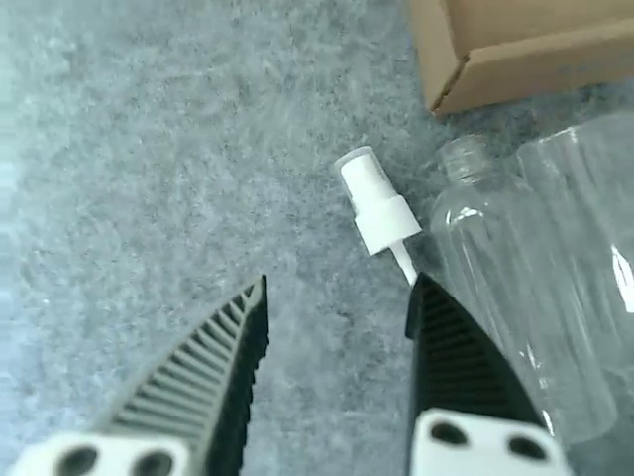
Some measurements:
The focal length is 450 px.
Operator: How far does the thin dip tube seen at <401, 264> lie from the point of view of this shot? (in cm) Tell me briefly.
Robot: The thin dip tube seen at <401, 264> is at a depth of 18.7 cm.
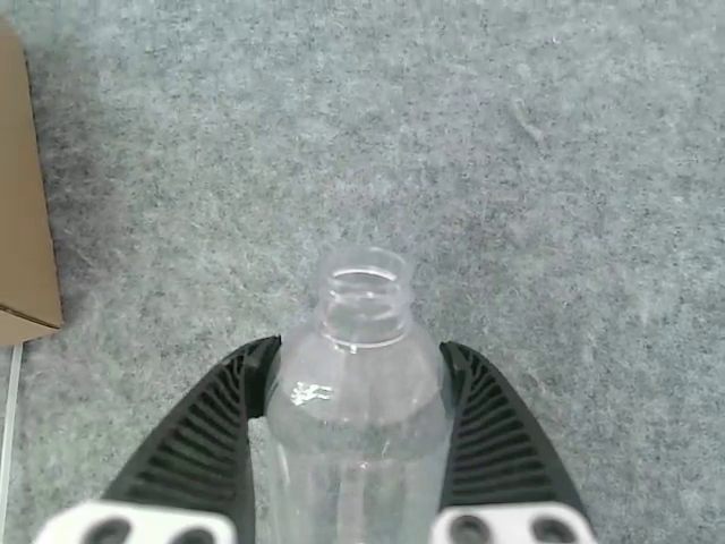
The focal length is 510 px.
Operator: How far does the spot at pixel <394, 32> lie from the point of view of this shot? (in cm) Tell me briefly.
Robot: The spot at pixel <394, 32> is at a depth of 28.5 cm.
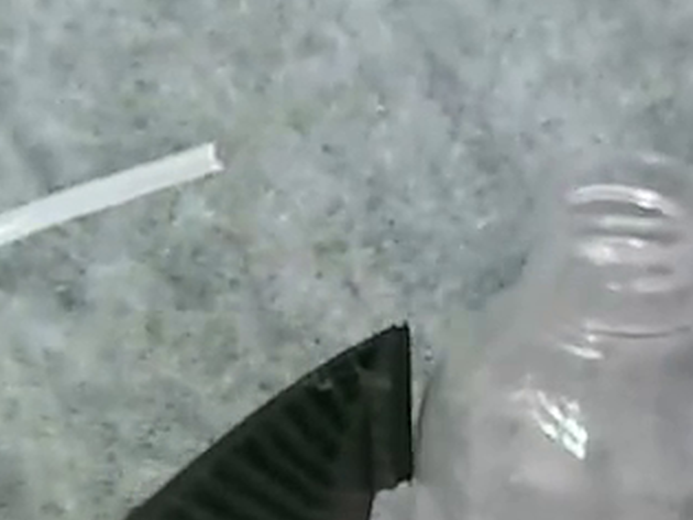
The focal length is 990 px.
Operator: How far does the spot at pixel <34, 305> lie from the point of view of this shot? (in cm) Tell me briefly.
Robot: The spot at pixel <34, 305> is at a depth of 14.1 cm.
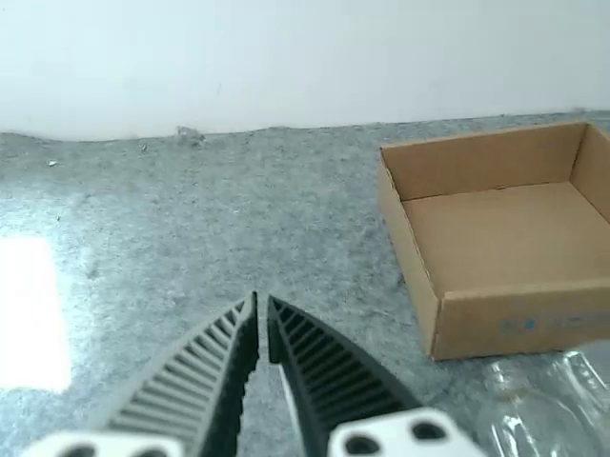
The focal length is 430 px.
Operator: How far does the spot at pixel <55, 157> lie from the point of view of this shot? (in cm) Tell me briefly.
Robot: The spot at pixel <55, 157> is at a depth of 57.3 cm.
